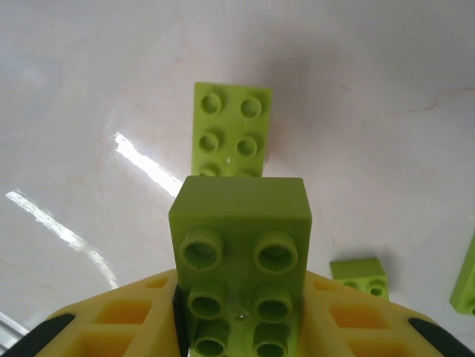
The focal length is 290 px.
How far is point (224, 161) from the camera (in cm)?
12.7
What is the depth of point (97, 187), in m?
0.21
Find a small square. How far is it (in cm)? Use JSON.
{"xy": [361, 276], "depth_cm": 18.0}
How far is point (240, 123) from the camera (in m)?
0.12
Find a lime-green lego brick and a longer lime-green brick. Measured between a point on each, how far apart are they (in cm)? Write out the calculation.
Lime-green lego brick: at (241, 253), depth ≈ 7.0 cm
Longer lime-green brick: at (231, 130), depth ≈ 12.2 cm
Difference across the image ≈ 3.8 cm
Depth difference = 12.2 - 7.0 = 5.2 cm
Total distance = √(difference across the image² + depth difference²) = √(3.8² + 5.2²) = 6.4 cm
